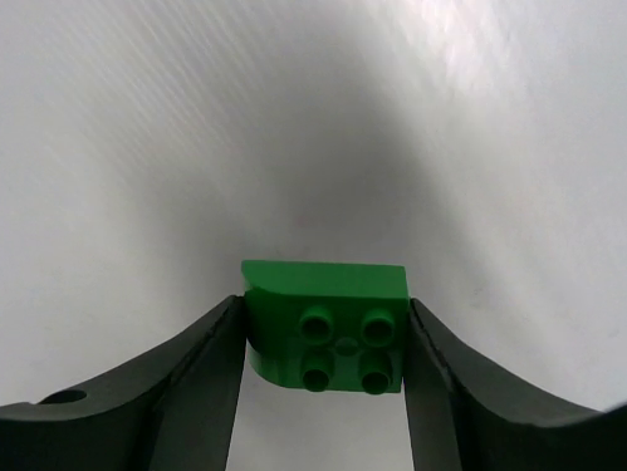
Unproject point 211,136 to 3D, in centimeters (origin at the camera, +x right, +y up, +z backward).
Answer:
(-3.6, 3.5, -17.9)

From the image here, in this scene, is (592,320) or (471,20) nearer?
(471,20)

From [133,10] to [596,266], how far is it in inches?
7.47

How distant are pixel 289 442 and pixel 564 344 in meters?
0.130

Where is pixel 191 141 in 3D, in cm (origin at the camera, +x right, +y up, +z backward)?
(-4.3, 3.4, -18.0)

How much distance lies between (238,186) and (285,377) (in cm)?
7.6

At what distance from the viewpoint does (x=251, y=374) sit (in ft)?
0.703

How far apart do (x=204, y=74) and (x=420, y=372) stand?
0.123 meters

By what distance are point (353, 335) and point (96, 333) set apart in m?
0.133

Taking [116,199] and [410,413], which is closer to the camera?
[410,413]

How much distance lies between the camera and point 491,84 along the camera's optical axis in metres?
0.164

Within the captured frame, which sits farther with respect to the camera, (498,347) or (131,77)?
(498,347)

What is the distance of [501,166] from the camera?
6.83 inches

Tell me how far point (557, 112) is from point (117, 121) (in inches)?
6.06

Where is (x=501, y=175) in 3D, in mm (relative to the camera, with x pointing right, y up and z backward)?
(68, 22, -174)

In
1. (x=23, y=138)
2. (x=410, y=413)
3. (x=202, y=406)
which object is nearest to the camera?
(x=202, y=406)

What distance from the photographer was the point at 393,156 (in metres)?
0.176

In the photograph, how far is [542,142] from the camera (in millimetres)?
169

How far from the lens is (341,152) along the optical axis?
0.580 feet

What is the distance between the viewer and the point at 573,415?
6.6 centimetres

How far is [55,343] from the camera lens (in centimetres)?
21.6

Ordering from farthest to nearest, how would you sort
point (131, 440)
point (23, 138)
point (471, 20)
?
1. point (23, 138)
2. point (471, 20)
3. point (131, 440)

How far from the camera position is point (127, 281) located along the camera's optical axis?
0.665 ft
